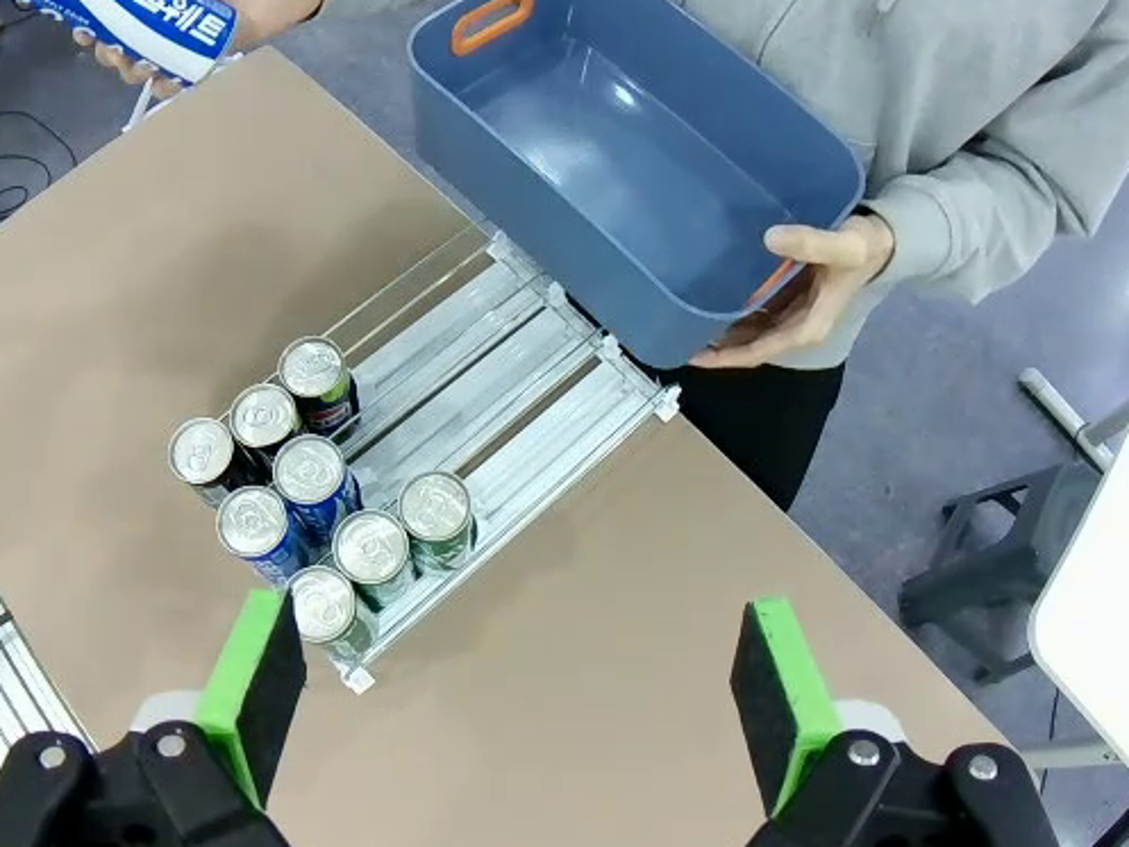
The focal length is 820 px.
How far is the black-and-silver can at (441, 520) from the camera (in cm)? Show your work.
Real span ≈ 4.8 cm
Endpoints: (404, 528), (473, 514)
Span in the image = √((473 - 404)² + (528 - 514)²) = 70 px
Distance = focal length × real span / span in the image = 820 × 4.8 / 70 = 56.2 cm
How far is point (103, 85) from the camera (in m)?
2.025
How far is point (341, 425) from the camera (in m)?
0.665
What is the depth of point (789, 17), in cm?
52.1
